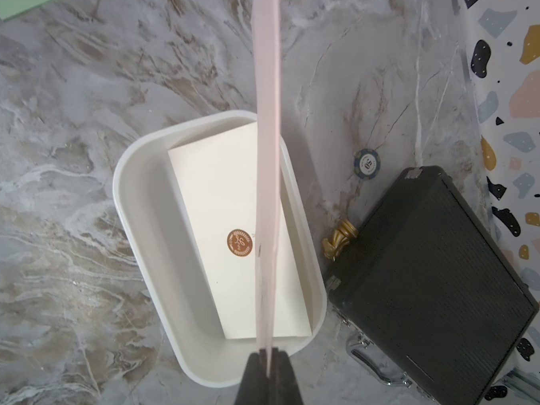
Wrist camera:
After applying np.flipud to the image, which would appear lower, the black briefcase or the poker chip at 367,164?
Answer:
the poker chip
If a scanner read the photo column by column starting from the right, which would it reach first: the cream envelope or the black briefcase?
Answer:
the black briefcase
For someone standing across from the camera and looking straight back at it, is the cream envelope to the left or right of the poker chip at 367,164?
Answer:
right
Swinging the camera right or left would put the poker chip at 367,164 closer to the centre of view. Which is it?
Answer:
right
If the camera swivels sideways, in which direction, left or right, is the black briefcase lost before it is ever centred?
Answer:
left
